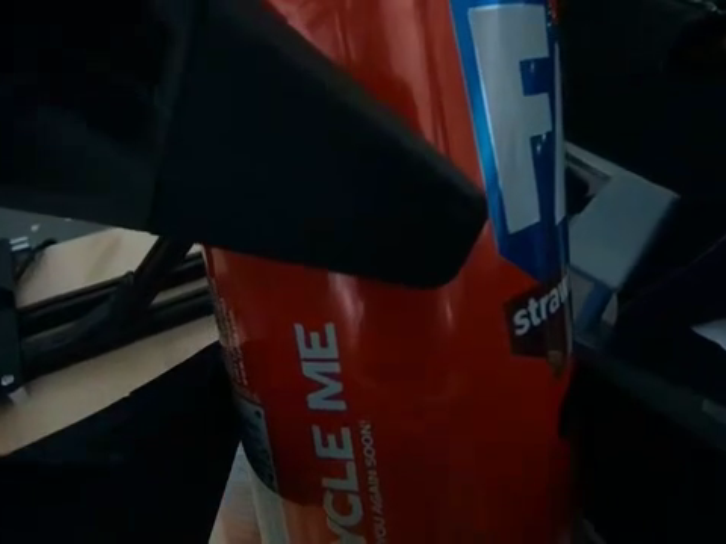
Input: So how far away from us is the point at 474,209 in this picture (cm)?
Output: 6.5 cm
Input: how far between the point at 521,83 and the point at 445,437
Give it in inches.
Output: 2.0 in
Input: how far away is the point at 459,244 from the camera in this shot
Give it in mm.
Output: 65 mm
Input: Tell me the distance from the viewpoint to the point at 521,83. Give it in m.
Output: 0.067 m
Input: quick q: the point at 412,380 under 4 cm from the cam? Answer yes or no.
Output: No
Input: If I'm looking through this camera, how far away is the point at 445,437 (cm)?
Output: 7.2 cm
